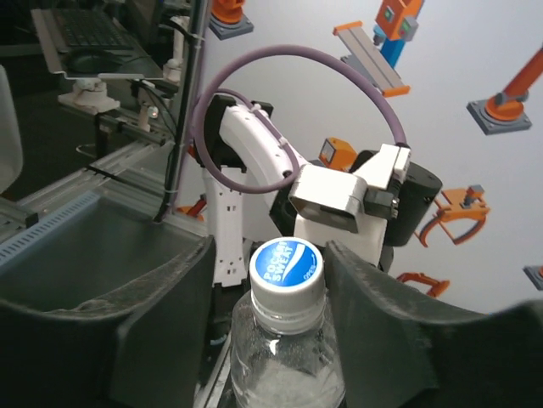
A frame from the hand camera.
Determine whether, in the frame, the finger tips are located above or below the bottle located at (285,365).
above
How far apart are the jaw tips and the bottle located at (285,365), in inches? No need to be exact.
2 in
